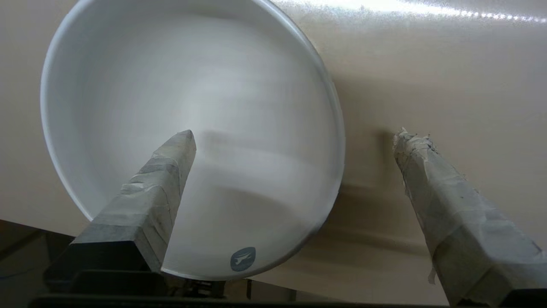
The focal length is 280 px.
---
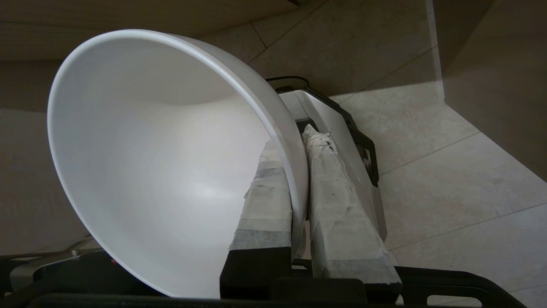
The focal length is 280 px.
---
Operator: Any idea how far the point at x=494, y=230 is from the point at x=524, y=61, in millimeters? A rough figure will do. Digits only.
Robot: 947
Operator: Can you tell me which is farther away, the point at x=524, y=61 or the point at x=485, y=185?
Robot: point at x=485, y=185
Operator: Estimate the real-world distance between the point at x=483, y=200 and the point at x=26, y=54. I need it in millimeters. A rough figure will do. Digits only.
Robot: 1560
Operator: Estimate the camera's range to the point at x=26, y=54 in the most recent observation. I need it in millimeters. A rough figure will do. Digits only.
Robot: 744
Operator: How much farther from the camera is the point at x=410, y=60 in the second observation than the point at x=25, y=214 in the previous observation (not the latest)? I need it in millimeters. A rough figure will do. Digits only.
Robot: 741
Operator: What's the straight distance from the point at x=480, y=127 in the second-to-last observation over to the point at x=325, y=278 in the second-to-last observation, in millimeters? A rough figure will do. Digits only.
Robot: 127
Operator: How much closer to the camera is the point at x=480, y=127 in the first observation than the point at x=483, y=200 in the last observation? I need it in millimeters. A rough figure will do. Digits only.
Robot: 898
